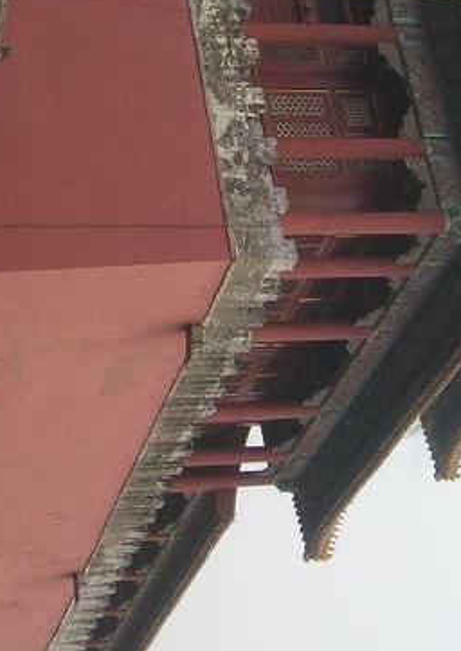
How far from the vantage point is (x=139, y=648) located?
952 inches

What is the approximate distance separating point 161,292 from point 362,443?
6.09m

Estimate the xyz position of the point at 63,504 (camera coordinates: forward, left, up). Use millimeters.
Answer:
(17859, 2511, -2691)

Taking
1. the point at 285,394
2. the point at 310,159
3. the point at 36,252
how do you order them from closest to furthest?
the point at 36,252 → the point at 310,159 → the point at 285,394

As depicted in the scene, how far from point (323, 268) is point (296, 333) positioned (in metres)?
1.44

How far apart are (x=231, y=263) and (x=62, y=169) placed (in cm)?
223

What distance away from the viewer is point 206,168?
13.9 m

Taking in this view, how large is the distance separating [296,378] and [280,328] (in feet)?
8.74

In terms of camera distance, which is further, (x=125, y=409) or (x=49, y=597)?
(x=49, y=597)

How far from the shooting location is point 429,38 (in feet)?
52.6

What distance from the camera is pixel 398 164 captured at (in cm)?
1597

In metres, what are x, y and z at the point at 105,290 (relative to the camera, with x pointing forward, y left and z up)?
(13.43, 1.43, 0.40)

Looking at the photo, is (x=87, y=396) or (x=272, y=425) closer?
(x=87, y=396)

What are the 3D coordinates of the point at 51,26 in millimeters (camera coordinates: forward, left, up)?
(13701, 2123, 3552)

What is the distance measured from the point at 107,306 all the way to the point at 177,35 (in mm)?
3512

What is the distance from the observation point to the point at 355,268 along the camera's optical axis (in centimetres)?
1587

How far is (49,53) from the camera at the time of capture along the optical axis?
1360 cm

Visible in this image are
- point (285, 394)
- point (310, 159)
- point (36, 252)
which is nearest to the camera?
point (36, 252)

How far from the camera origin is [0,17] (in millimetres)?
12129

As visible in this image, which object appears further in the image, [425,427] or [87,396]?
[425,427]

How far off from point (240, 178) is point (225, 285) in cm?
128

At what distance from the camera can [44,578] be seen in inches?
778

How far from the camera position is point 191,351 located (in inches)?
590
